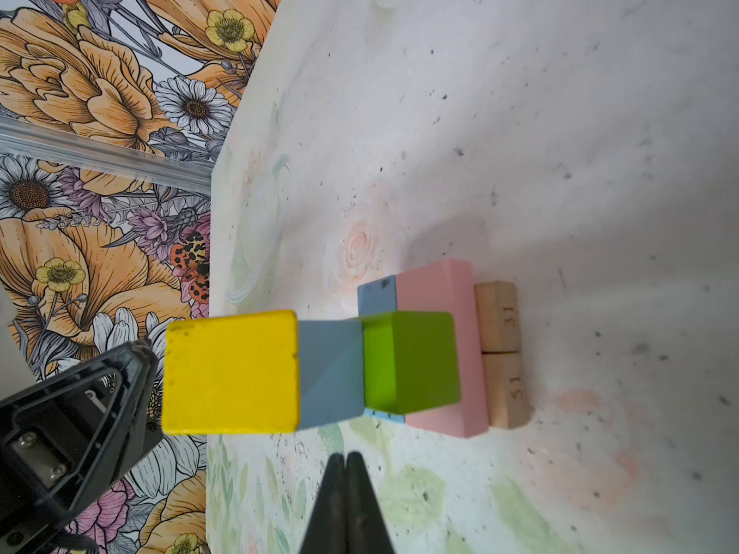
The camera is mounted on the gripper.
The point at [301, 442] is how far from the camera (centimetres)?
26.0 centimetres

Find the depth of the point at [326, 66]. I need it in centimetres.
26.9 centimetres

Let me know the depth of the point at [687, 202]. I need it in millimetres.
93 millimetres

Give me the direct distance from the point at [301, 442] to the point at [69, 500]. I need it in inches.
6.2 inches

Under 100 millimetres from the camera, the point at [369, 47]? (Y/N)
N

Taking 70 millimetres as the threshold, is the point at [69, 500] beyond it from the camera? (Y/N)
Y

